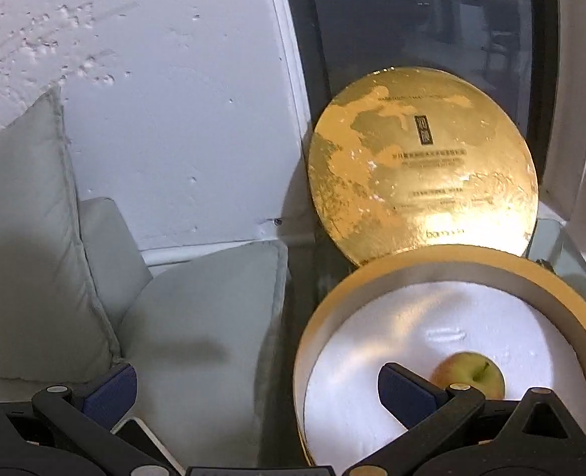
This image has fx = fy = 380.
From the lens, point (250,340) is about 46.7 cm away.
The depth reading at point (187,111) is 53.1 cm.
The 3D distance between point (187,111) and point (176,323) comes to 32.0 cm.
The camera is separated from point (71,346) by 48.4 cm.
